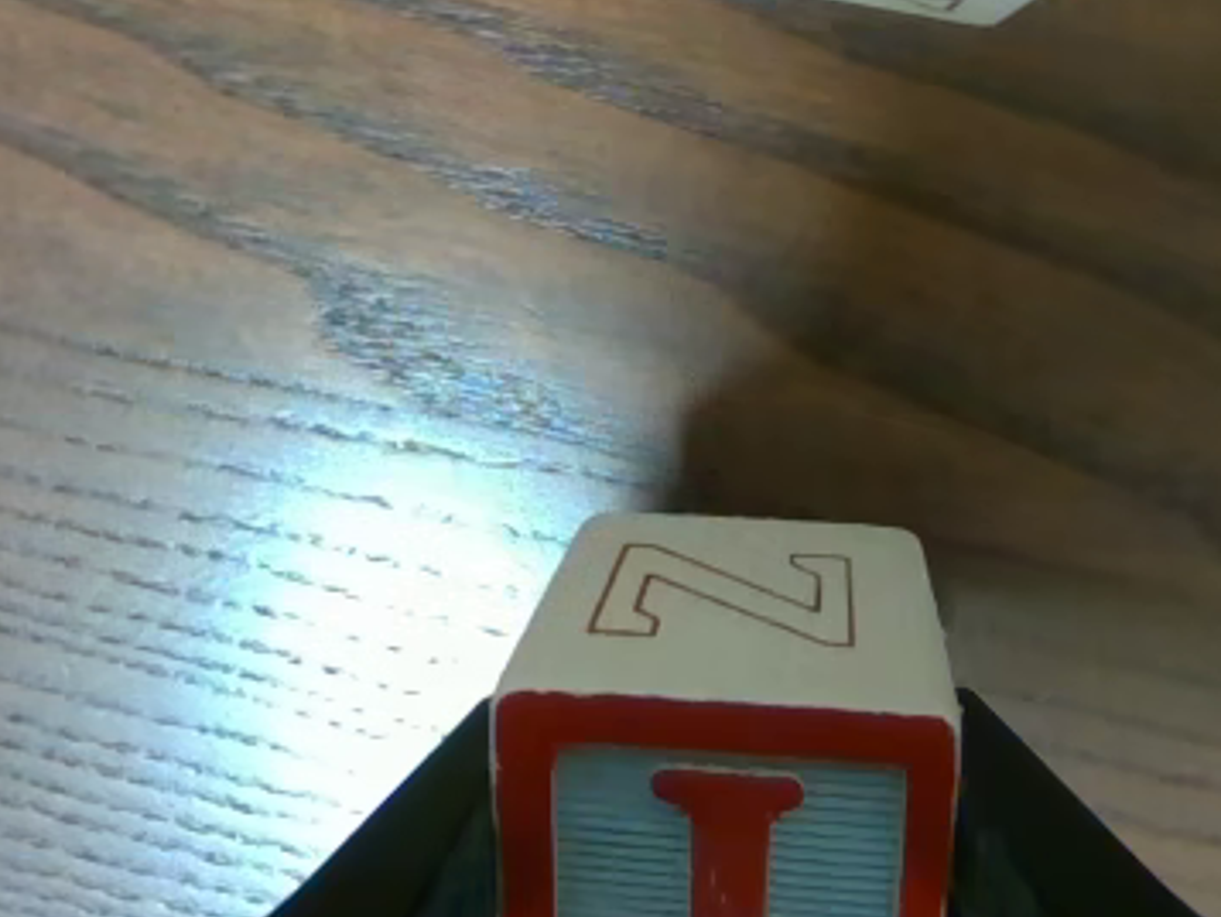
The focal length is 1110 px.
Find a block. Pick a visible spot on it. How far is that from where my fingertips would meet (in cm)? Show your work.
Where the fingertips would meet: pixel (709, 776), depth: about 9.5 cm
Block: pixel (726, 699), depth: about 7.1 cm
Ahead = object depth - fingertip depth = 7.1 - 9.5 = -2.4 cm
Right of the fingertips: about 0.1 cm
Down from the fingertips: about -1.4 cm
Straight-line distance = sqrt(ahead^2 + right^2 + down^2) = sqrt((-2.4)^2 + 0.1^2 + (-1.4)^2) = 2.8 cm
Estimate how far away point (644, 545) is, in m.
0.09
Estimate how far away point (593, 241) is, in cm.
11.0
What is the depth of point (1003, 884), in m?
0.07
